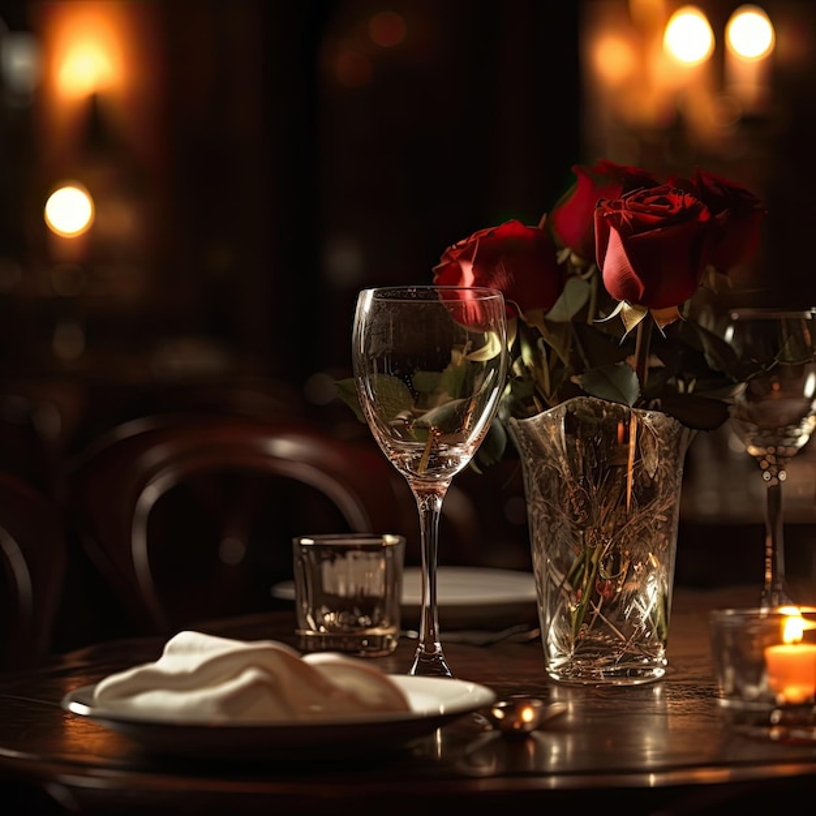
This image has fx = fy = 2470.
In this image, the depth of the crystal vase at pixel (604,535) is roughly 155.2 centimetres.
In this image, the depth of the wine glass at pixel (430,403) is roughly 149.0 centimetres.
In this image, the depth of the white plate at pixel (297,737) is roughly 125.3 centimetres.
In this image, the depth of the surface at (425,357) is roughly 148.9 centimetres.
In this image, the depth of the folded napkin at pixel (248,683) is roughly 128.6 centimetres.
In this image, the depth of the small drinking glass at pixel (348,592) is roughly 166.6 centimetres.
